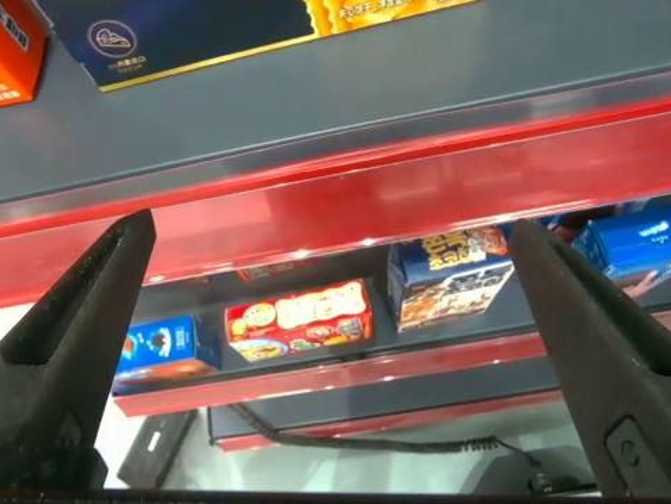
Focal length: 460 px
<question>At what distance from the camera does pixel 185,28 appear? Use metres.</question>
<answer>0.158 m</answer>
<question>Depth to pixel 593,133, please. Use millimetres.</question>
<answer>163 mm</answer>
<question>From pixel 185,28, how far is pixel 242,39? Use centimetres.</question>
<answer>2.1 cm</answer>
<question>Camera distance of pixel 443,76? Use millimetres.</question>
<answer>163 mm</answer>
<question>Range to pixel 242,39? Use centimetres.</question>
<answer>16.7 cm</answer>
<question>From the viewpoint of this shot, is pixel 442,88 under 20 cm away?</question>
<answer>Yes</answer>
